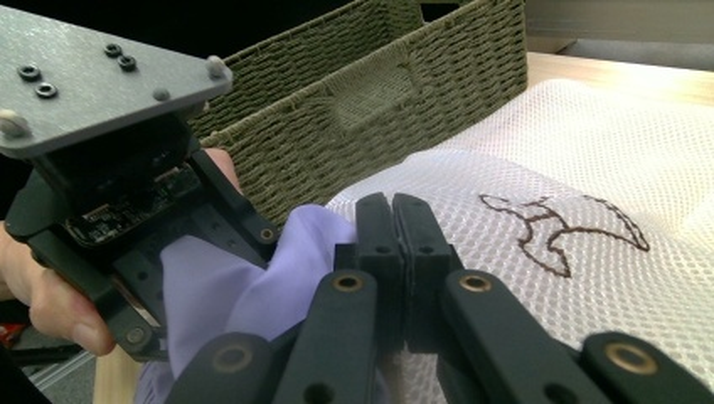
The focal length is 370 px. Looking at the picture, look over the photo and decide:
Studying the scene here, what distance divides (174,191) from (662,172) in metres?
0.312

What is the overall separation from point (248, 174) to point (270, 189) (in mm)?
23

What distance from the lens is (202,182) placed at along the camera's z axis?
15.9 cm

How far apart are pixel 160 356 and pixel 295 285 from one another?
0.244 ft

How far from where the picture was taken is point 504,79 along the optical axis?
0.376m

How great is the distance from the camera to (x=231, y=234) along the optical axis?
153 millimetres

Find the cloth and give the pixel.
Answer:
[253,285]

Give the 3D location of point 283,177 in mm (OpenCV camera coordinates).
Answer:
(-61, -20, 310)

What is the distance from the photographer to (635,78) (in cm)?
36.5

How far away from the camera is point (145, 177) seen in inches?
5.31

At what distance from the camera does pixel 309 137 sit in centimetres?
30.8

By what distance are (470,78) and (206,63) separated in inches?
11.90

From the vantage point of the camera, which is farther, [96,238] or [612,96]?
[612,96]

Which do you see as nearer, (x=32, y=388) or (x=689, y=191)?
(x=689, y=191)

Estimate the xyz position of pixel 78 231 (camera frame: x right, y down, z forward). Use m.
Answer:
(-0.098, 0.011, 0.128)

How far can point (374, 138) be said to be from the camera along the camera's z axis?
1.108ft

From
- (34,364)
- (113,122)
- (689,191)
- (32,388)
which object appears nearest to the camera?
(113,122)

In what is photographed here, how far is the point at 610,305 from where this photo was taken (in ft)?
0.461

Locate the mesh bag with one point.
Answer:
(539, 169)
